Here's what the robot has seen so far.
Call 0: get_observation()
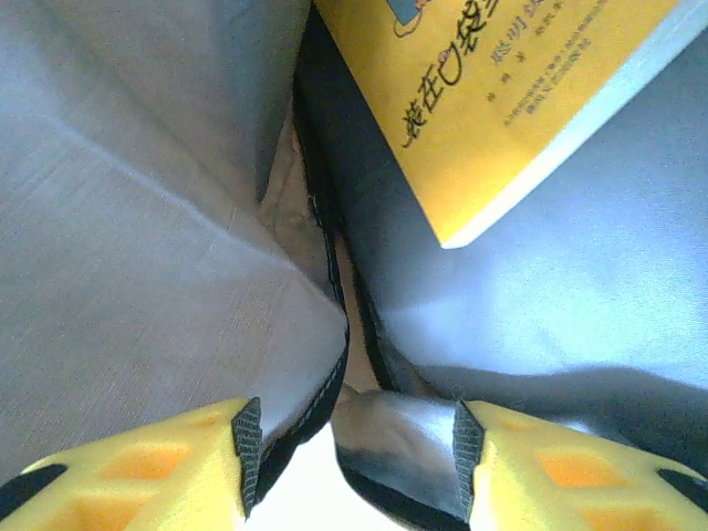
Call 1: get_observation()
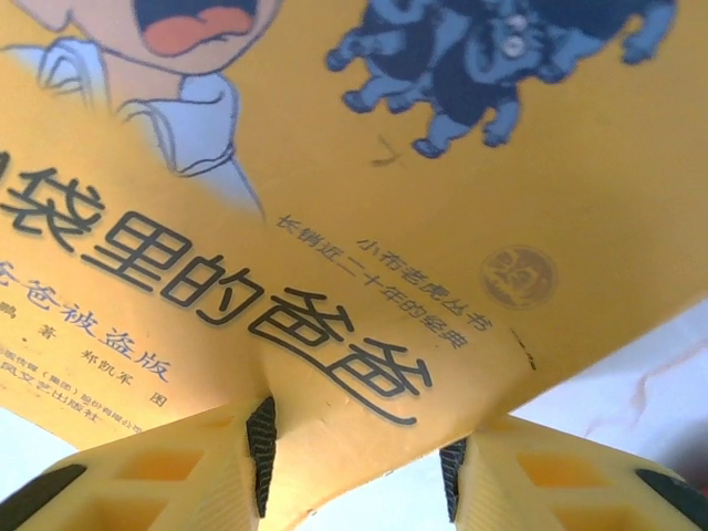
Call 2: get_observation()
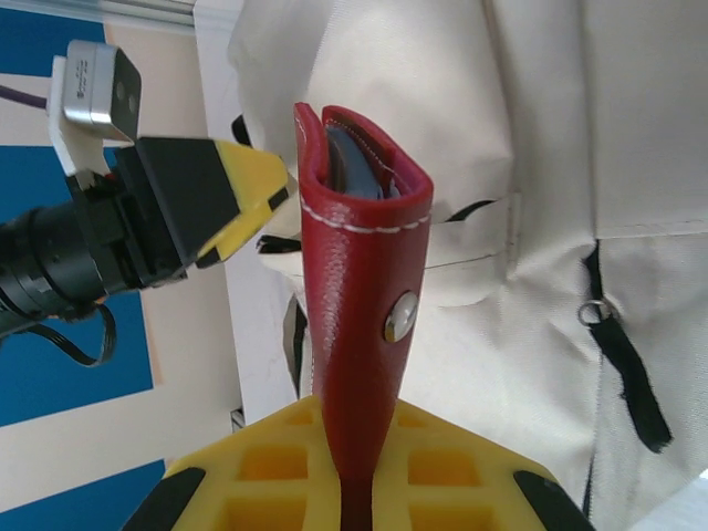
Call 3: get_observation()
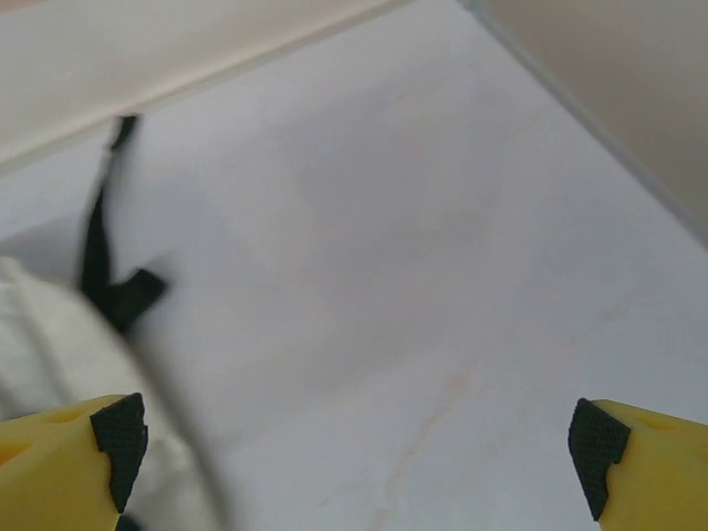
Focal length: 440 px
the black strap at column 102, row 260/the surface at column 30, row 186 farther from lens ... The surface at column 30, row 186
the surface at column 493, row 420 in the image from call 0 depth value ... 8.0 cm
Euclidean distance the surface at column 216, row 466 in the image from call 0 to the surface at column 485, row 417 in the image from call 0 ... 4.8 cm
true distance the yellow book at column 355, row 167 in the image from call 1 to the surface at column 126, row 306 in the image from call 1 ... 5.3 cm
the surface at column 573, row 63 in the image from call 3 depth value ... 40.0 cm
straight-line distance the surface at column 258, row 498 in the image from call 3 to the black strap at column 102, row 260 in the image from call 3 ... 23.5 cm
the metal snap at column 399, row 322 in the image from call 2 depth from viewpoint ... 5.8 cm
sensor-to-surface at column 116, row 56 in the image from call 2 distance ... 22.6 cm
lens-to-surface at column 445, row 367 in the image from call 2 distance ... 23.4 cm
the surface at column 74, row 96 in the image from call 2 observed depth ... 21.7 cm
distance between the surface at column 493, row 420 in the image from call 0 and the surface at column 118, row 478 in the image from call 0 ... 6.2 cm
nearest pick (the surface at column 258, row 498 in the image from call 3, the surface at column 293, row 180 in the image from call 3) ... The surface at column 258, row 498 in the image from call 3
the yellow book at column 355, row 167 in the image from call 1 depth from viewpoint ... 6.1 cm
